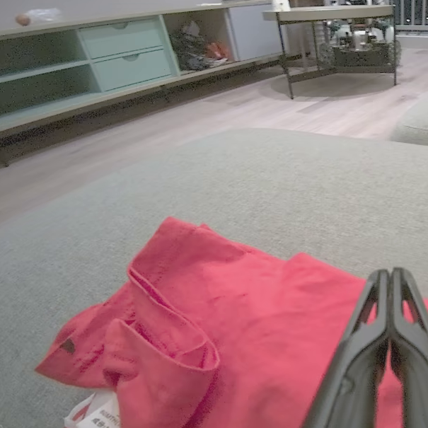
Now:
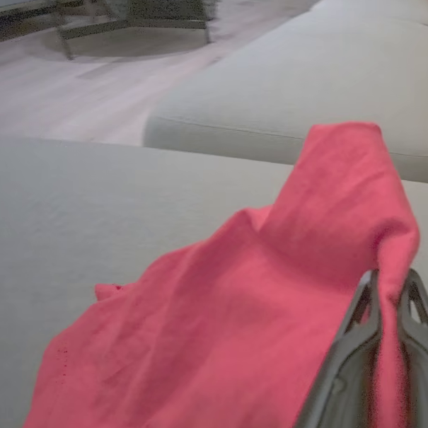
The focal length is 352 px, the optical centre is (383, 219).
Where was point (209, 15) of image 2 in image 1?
[396, 62]
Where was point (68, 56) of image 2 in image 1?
[290, 96]
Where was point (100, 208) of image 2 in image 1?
[415, 178]
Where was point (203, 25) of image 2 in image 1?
[392, 70]
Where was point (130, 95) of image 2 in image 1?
[337, 125]
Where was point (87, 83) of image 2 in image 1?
[305, 116]
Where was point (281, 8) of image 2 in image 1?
out of view
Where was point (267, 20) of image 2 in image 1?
out of view
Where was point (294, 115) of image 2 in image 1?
out of view
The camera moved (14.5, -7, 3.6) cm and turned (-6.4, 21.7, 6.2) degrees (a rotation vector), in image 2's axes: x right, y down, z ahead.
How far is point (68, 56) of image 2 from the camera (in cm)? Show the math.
In image 1: (290, 96)
Lens distortion: too large to triangulate
Estimated depth ≈ 163.5 cm
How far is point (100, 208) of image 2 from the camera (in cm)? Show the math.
In image 1: (415, 178)
Lens distortion: too large to triangulate
Estimated depth ≈ 31.2 cm
